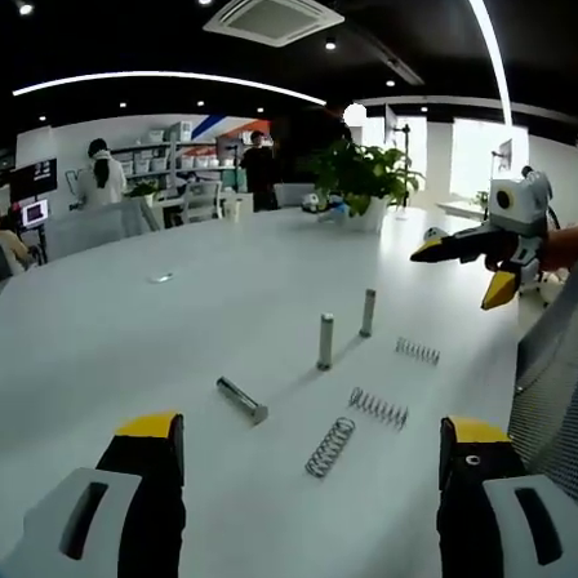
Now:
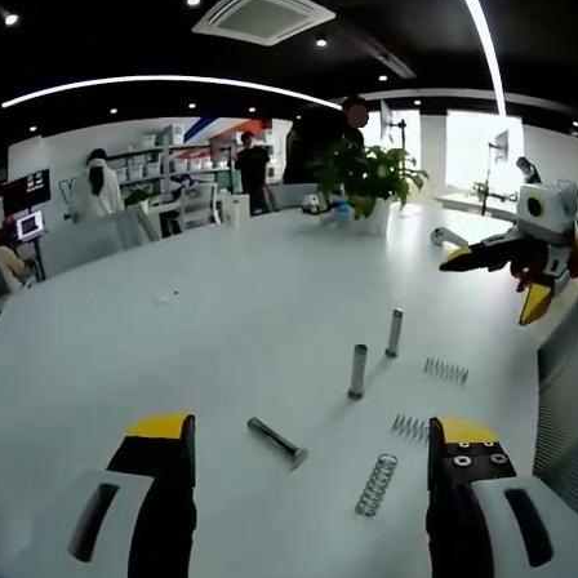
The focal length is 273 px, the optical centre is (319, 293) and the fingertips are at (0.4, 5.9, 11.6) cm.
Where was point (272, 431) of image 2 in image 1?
[239, 389]
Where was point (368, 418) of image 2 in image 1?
[333, 387]
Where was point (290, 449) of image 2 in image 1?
[252, 406]
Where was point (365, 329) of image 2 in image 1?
[344, 312]
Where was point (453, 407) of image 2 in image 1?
[422, 386]
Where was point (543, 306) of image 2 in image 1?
[508, 291]
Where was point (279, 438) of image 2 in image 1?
[244, 396]
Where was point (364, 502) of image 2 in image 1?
[314, 462]
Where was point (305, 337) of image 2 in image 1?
[285, 316]
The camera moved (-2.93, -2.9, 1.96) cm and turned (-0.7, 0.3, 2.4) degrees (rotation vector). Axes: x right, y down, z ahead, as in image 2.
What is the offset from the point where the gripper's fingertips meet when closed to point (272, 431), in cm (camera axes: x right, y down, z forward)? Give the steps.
Same point in image 1: (239, 389)
Lens distortion: too large to triangulate
Depth ≈ 20.3 cm
Right of the camera ≈ -3.9 cm
Down from the camera ≈ 11.4 cm
From the fingertips = (right, down, depth) - fingertips = (-3.9, 11.4, 20.3) - (0.4, 5.9, 11.6) = (-4.3, 5.5, 8.7) cm
Would closing now pinch that exact spot? no
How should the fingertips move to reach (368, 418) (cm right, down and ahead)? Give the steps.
Same point in image 1: (333, 387)
Lens distortion: too large to triangulate
Depth ≈ 22.5 cm
Right of the camera ≈ 4.4 cm
Down from the camera ≈ 11.2 cm
From the fingertips = (right, down, depth) - fingertips = (4.4, 11.2, 22.5) - (0.4, 5.9, 11.6) = (4.0, 5.3, 10.9) cm
Would closing now pinch that exact spot? no
